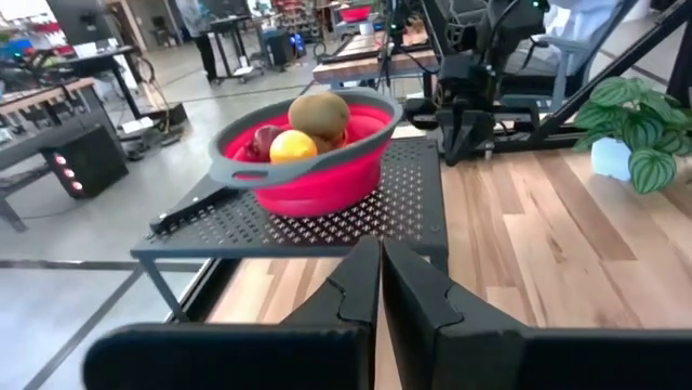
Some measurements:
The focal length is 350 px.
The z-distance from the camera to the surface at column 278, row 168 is 10.9 inches.
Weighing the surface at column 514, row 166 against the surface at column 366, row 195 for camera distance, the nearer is the surface at column 366, row 195.
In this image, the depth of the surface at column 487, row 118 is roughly 18.7 inches.
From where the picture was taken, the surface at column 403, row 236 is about 12.1 inches away.
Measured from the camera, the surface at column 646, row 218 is 18.2 inches away.
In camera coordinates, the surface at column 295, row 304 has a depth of 17.5 inches.
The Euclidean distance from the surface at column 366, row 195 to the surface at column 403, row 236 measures 3.0 inches.
